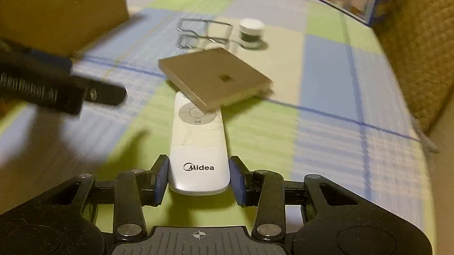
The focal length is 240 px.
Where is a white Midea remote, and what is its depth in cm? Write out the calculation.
Pixel: (198, 153)
Edges: (171, 143), (225, 144)
Apparent size = √((225 - 171)² + (144 - 143)²) = 54 px
True size ≈ 3.5 cm
Depth = focal length × true size / apparent size = 240 × 3.5 / 54 = 15.6 cm
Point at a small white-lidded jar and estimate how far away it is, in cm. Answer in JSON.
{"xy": [251, 30], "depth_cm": 28.2}
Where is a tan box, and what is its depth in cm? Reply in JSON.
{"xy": [59, 5], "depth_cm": 25.7}
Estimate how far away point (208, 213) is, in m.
0.155
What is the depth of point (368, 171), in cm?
16.8
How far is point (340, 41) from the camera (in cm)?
32.6
